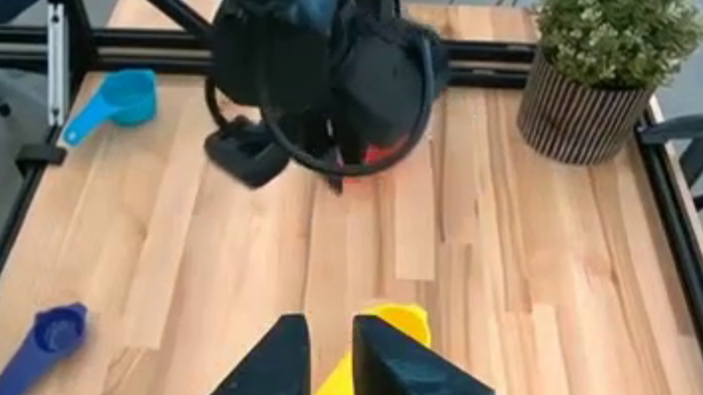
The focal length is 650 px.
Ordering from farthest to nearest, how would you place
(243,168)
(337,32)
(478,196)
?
(478,196)
(243,168)
(337,32)

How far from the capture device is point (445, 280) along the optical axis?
693 mm

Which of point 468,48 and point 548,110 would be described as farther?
point 468,48

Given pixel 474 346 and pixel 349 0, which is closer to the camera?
pixel 349 0

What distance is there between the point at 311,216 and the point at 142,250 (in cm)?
19.4

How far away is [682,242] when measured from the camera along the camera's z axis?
73.1 centimetres

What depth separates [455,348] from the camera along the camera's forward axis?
2.111 feet

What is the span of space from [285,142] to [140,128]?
495 millimetres

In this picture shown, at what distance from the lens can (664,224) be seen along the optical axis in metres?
0.759

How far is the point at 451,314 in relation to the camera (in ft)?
2.192

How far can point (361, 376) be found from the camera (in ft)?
0.328

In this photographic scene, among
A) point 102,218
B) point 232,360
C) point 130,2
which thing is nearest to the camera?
point 232,360

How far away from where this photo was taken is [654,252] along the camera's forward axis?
28.87 inches

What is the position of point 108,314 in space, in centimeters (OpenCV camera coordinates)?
(-25.3, 12.1, 64.1)

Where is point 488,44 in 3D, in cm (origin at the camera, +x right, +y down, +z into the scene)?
(18.5, -20.9, 92.5)

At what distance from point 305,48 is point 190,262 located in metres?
0.427

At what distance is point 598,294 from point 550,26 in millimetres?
284

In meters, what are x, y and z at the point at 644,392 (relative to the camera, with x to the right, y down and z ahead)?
(0.271, 0.182, 0.628)

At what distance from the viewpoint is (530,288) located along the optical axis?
27.34 inches

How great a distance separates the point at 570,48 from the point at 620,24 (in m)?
0.049

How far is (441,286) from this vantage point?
689 mm

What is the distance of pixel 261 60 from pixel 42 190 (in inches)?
21.00

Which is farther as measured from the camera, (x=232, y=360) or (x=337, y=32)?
(x=232, y=360)
